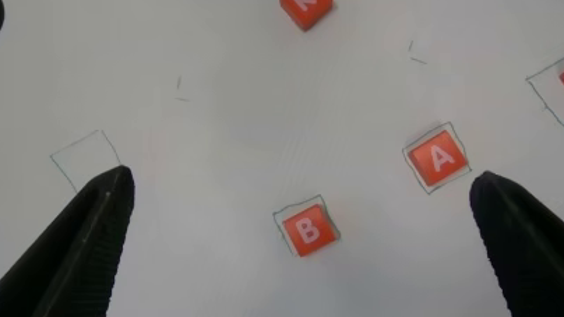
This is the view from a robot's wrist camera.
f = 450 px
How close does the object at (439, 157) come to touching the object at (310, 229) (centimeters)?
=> 7 centimetres
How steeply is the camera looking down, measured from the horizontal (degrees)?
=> 80 deg
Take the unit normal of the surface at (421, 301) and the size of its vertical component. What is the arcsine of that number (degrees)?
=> 90 deg
